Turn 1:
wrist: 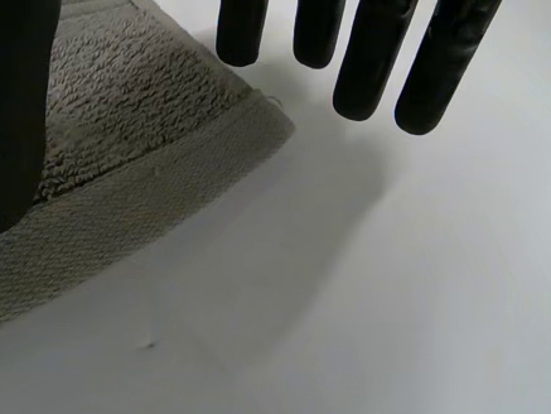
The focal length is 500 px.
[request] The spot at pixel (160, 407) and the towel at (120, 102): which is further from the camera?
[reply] The towel at (120, 102)
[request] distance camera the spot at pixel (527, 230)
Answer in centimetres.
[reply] Around 21.2cm
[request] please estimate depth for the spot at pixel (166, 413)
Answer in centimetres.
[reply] Around 10.8cm
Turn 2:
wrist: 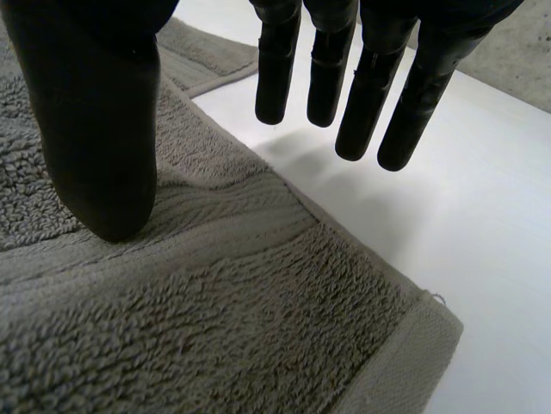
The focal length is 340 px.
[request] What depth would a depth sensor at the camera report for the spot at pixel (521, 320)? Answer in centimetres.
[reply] Around 14.9cm
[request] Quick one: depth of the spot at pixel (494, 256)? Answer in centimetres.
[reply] Around 18.1cm
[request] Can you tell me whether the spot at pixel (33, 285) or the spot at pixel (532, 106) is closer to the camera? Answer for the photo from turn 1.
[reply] The spot at pixel (33, 285)
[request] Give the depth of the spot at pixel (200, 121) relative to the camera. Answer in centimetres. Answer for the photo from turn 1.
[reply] Around 16.4cm
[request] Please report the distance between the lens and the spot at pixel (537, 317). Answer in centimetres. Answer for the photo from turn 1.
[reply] Around 18.5cm
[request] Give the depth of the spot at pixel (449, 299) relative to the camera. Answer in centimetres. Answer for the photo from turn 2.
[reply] Around 15.0cm
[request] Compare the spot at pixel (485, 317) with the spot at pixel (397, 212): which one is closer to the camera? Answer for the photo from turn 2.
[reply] The spot at pixel (485, 317)
